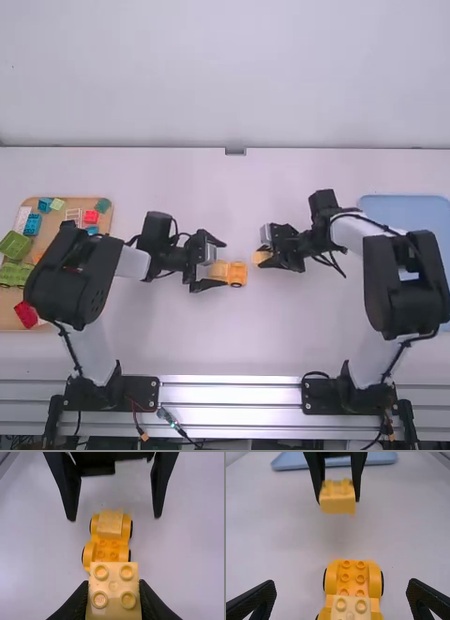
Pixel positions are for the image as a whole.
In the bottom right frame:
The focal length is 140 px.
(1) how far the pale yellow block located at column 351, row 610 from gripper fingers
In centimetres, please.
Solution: Approx. 2.8 centimetres.
